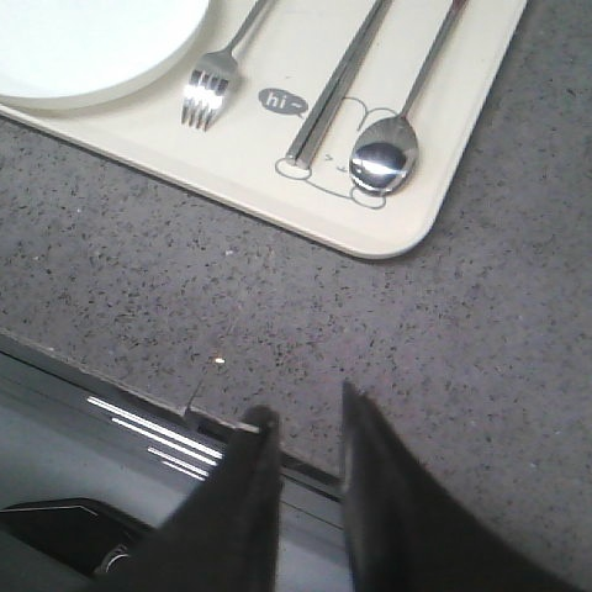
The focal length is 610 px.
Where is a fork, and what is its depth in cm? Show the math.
Pixel: (213, 73)
Edge pixels: (206, 53), (237, 67)
Span in pixels = √((237 − 206)² + (67 − 53)²) = 34 px
Real span ≈ 2.1 cm
Distance from the camera = focal length × real span ÷ span in pixels = 610 × 2.1 ÷ 34 = 37.7 cm
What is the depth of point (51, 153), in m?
0.356
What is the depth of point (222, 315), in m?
0.313
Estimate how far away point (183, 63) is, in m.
0.386
